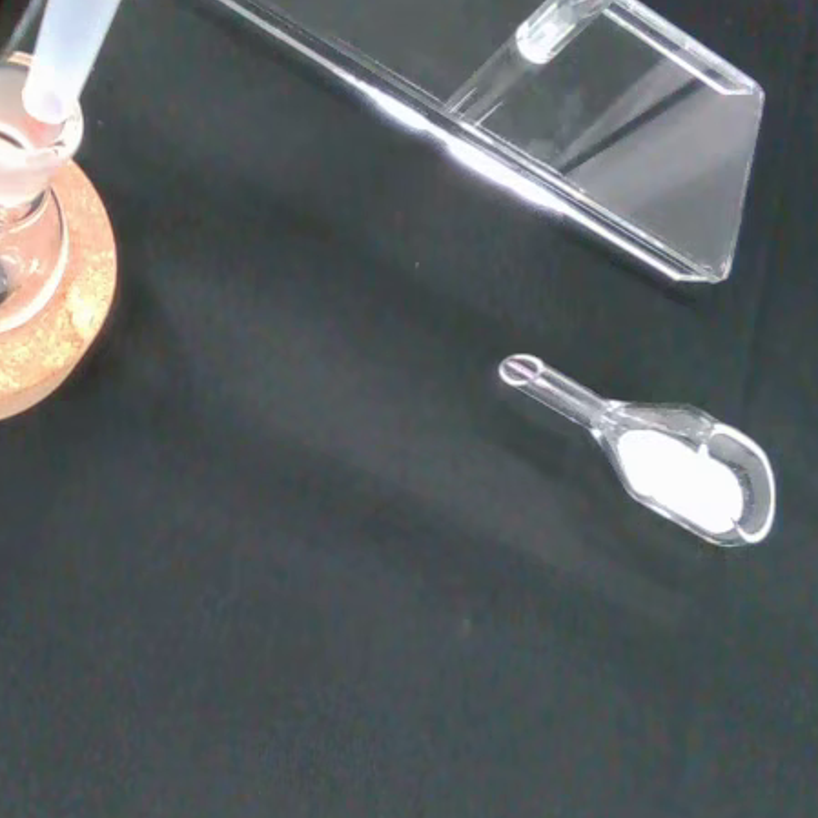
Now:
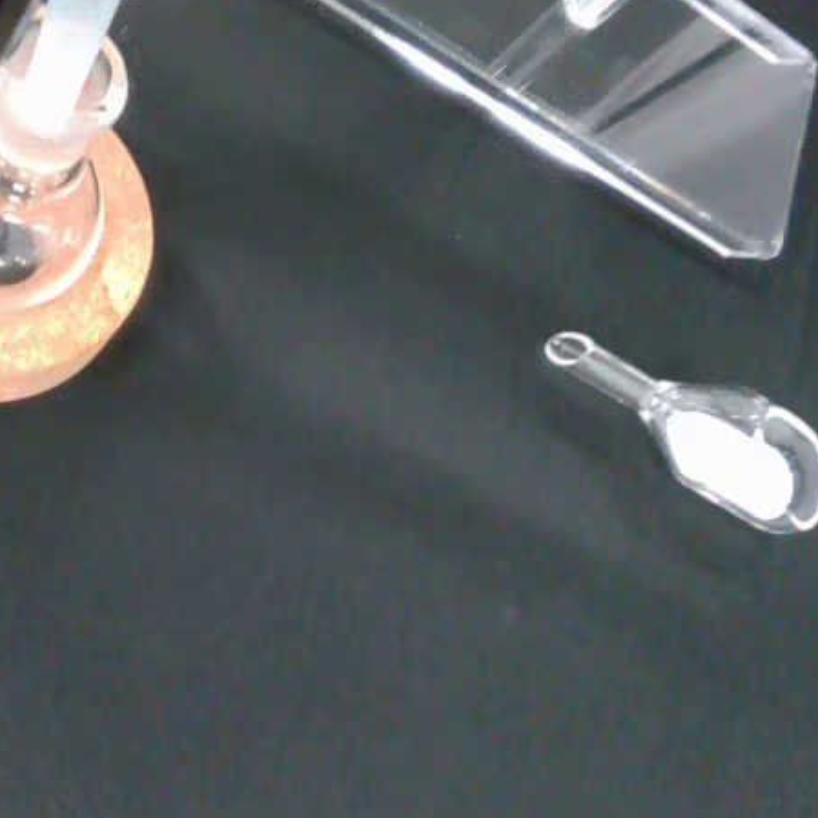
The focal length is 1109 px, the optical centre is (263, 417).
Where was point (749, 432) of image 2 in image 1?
[695, 448]
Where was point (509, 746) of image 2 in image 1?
[468, 753]
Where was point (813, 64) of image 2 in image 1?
[760, 94]
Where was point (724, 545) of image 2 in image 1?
[677, 558]
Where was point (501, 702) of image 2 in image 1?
[460, 711]
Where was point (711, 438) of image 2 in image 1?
[662, 454]
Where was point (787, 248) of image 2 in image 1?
[735, 272]
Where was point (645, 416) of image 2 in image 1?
[597, 434]
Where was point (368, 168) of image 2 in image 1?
[328, 200]
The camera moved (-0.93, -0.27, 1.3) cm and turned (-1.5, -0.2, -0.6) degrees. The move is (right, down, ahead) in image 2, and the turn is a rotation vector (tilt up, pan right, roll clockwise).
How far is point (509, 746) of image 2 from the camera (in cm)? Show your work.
In image 1: (468, 753)
Lens distortion: small
Corrected for the turn = (468, 753) rotated by (1.5, 0.2, 0.6) degrees = (467, 724)
Parallax in x = 467 - 509 = -42 px
Pixels from centre = 467 - 263 = 204 px
Depth = (focal length * move right - pixels from centre * move ahead) / parallax = (1109 * (-0.93) - 204 * 1.3) / (-42) = (-1031.37 - 265.2) / (-42) = -1296.57 / (-42) = 30.9 cm
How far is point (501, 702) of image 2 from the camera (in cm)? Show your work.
In image 1: (460, 711)
Lens distortion: small
Corrected for the turn = (460, 711) rotated by (1.5, 0.2, 0.6) degrees = (460, 682)
Parallax in x = 460 - 501 = -41 px
Pixels from centre = 460 - 263 = 197 px
Depth = (focal length * move right - pixels from centre * move ahead) / parallax = (1109 * (-0.93) - 197 * 1.3) / (-41) = (-1031.37 - 256.1) / (-41) = -1287.47 / (-41) = 31.4 cm
